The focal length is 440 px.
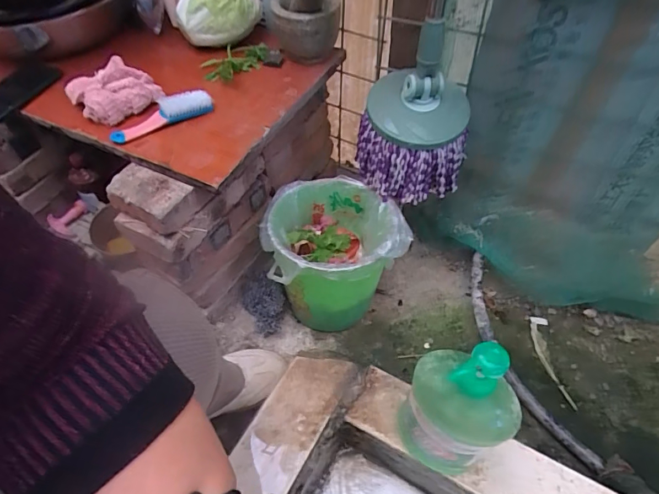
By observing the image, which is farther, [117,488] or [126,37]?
[126,37]

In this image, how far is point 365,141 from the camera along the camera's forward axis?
700 millimetres

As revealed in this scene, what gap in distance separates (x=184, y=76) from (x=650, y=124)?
760 millimetres

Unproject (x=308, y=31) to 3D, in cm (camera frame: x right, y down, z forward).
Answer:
(-3.2, -33.0, 67.7)

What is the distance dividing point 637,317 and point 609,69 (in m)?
0.491

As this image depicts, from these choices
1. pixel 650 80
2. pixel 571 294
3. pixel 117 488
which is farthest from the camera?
pixel 571 294

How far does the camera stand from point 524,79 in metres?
0.667

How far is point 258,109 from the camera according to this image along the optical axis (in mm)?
762

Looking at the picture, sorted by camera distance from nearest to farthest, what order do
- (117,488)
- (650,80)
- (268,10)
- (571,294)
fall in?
(117,488) < (650,80) < (268,10) < (571,294)

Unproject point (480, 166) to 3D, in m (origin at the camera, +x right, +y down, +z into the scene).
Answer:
(0.285, -0.153, 0.838)

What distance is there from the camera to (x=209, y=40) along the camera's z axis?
716 millimetres

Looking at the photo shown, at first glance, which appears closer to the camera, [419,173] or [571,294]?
[419,173]

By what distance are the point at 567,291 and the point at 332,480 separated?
0.544 meters

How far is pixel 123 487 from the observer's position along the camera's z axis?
0.204 meters

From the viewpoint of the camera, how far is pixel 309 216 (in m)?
0.815

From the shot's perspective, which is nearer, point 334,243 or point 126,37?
point 334,243

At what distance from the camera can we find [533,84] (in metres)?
0.673

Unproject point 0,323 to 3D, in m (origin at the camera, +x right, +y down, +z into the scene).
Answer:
(-0.134, 0.031, 0.181)

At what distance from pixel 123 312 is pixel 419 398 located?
346 mm

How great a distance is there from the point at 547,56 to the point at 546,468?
22.33 inches

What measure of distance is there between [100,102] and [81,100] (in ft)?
0.150

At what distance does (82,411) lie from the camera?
0.210 meters

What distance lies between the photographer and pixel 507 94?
691mm
